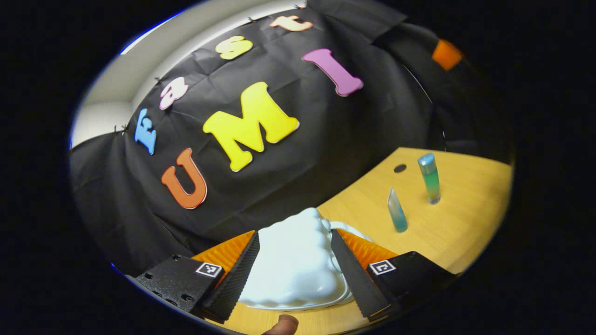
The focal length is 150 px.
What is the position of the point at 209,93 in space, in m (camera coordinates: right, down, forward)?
(-0.402, -0.393, 0.504)

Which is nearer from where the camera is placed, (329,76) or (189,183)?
(329,76)

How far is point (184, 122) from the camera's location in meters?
0.522

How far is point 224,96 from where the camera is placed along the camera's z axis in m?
0.506

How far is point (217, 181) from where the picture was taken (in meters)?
0.557

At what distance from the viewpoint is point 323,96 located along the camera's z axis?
502mm

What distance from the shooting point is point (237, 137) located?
20.68 inches

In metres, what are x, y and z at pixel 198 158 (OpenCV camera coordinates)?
(-0.435, -0.054, 0.545)

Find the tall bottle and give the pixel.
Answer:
[429, 179]

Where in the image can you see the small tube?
(397, 211)

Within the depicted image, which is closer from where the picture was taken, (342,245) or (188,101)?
(342,245)

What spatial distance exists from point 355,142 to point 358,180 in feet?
0.579

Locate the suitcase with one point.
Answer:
(293, 260)

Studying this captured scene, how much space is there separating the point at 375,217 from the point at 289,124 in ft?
1.467

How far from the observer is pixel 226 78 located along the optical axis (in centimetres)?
49.7

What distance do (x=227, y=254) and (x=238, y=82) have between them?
68.3cm

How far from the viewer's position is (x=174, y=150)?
0.543 meters

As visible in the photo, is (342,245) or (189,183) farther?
(189,183)

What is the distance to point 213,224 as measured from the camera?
22.97 inches

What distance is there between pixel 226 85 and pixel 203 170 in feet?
1.451
